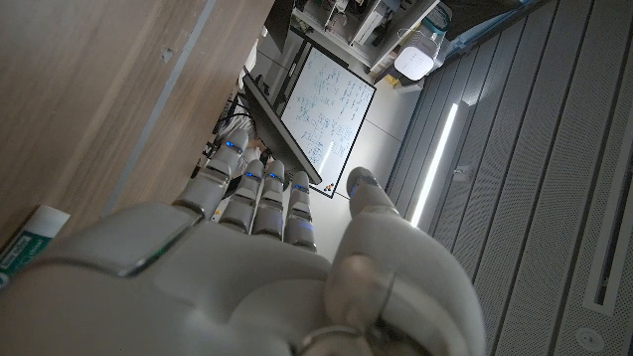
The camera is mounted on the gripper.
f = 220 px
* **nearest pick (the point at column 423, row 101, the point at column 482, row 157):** point at column 482, row 157
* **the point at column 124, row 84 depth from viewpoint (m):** 0.21
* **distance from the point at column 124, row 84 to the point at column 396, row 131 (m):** 2.81
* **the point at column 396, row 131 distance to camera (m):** 2.73
